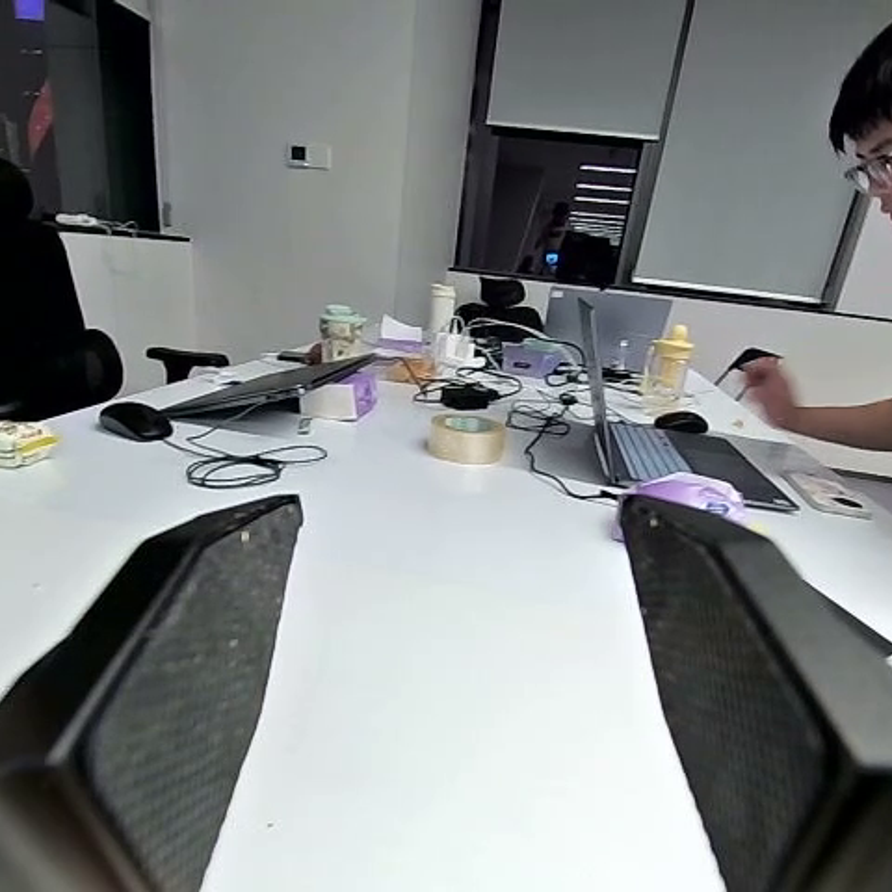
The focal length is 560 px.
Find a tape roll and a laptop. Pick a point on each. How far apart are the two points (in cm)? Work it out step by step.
Tape roll: pixel (459, 437), depth ≈ 76.6 cm
Laptop: pixel (636, 454), depth ≈ 85.8 cm
Offset in the image plane ≈ 26.8 cm
Depth offset = 85.8 - 76.6 = 9.2 cm
Distance = √(offset in the image plane² + depth offset²) = √(26.8² + 9.2²) = 28.3 cm
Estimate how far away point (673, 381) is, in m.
1.104
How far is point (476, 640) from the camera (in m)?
0.415
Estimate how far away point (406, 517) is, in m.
0.595
